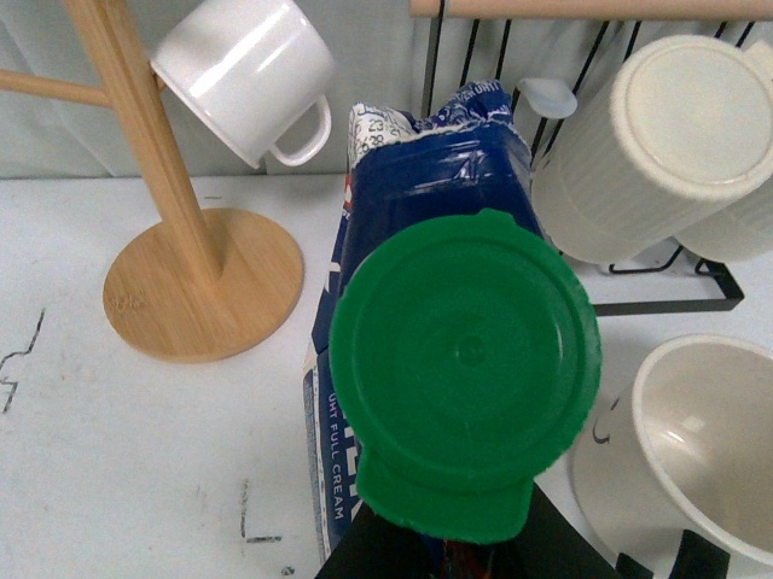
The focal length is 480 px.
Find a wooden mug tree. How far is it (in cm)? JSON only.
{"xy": [181, 241], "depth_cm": 27.6}
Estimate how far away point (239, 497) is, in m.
0.24
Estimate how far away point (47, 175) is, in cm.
37.0
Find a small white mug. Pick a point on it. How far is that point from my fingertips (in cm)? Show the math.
Where the fingertips would meet: at (428, 398), depth ≈ 10.2 cm
Small white mug: at (248, 72), depth ≈ 21.0 cm
Ahead = object depth − fingertip depth = 21.0 − 10.2 = 10.8 cm
Right of the fingertips ≈ -6.9 cm
Down from the fingertips ≈ -12.0 cm
Total distance = √(ahead² + right² + down²) = √(10.8² + (-6.9)² + (-12.0)²) = 17.6 cm
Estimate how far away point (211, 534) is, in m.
0.23
